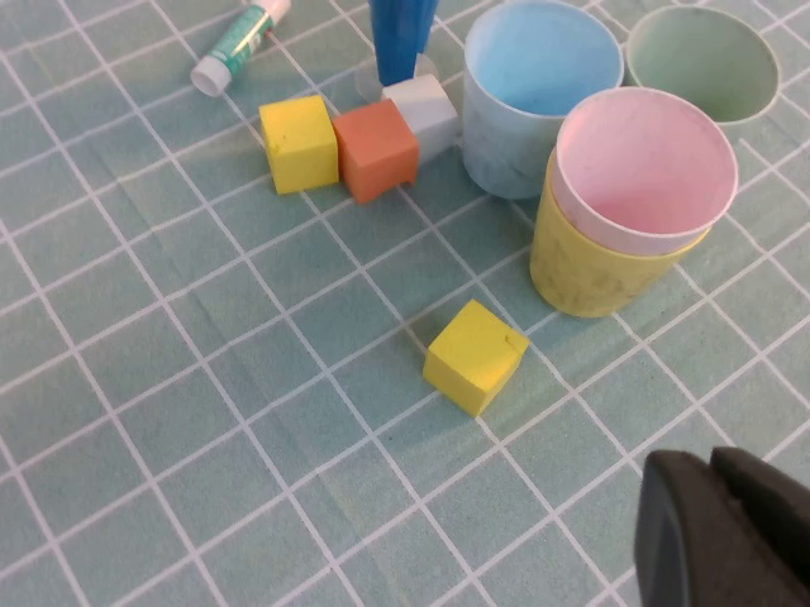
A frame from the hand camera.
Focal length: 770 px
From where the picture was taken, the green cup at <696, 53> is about 0.43 m away.
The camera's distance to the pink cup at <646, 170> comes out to 0.38 m.
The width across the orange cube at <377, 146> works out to 0.04 m.
